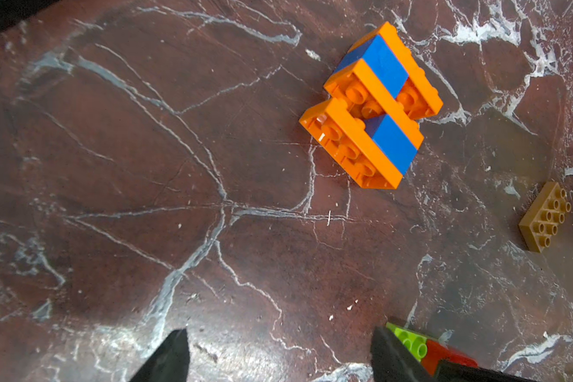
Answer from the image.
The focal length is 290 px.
The camera is separated from the orange-and-blue lego assembly by 167 millimetres.
Lining the jaws up with the orange-and-blue lego assembly requires a translation of 50 millimetres to the right and 37 millimetres up.
